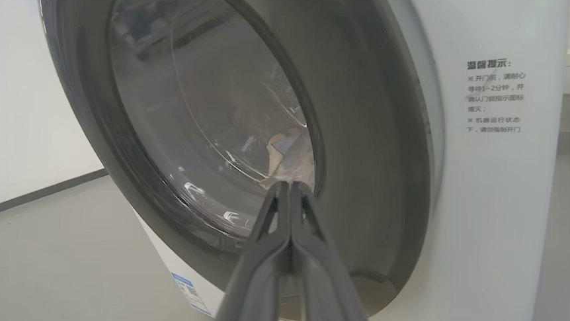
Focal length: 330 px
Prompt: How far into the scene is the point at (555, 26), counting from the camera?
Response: Approximately 167 mm

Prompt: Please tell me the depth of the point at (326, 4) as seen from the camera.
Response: Approximately 196 mm

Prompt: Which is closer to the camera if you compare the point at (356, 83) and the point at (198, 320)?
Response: The point at (356, 83)

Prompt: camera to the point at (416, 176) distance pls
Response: Approximately 222 mm

